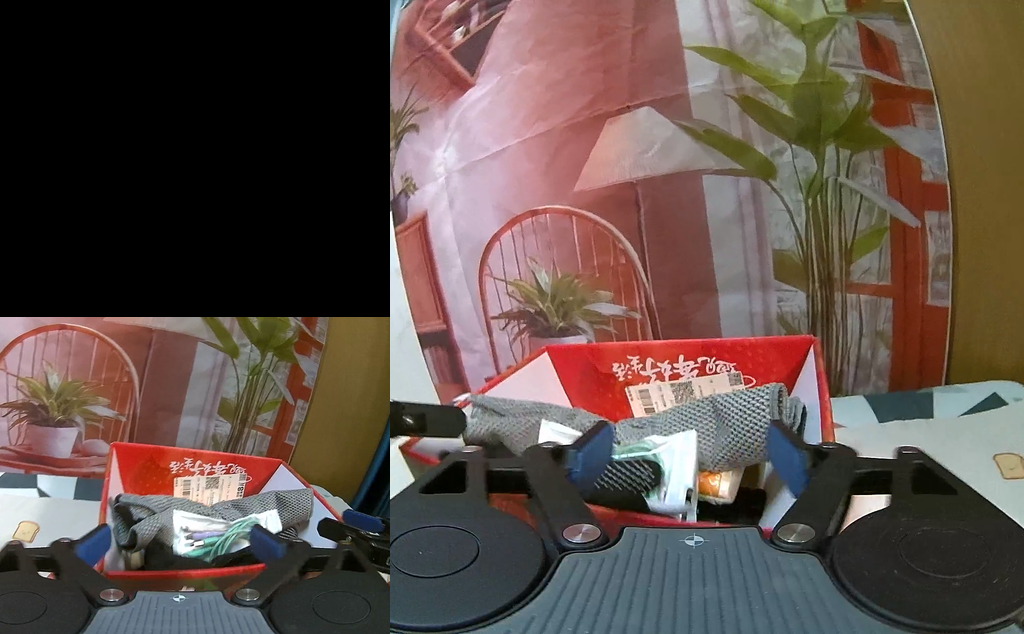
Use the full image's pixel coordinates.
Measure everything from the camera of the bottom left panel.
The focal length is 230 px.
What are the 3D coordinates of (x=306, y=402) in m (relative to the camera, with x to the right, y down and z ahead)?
(0.353, -0.225, 0.641)

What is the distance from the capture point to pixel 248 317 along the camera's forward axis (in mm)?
472

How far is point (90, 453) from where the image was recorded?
0.55 meters

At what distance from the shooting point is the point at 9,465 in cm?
49.1

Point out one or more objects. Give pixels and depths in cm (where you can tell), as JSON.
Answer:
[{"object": "red box", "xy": [196, 461], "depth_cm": 36.7}, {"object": "grey mesh cloth", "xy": [165, 510]}]

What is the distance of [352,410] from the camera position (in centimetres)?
59.7

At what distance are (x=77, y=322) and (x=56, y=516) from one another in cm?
41.2

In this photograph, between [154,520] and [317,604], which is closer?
[317,604]

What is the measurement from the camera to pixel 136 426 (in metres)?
0.56

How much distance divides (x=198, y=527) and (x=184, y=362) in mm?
404

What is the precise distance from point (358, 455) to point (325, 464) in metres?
0.13

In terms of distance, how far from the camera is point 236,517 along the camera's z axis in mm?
295

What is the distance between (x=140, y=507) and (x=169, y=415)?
0.40 meters

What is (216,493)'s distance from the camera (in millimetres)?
406

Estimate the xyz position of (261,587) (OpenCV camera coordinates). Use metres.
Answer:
(0.021, 0.035, 0.065)

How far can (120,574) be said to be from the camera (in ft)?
0.46

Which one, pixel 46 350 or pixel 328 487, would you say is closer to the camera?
pixel 46 350

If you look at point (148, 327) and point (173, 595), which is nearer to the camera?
point (173, 595)
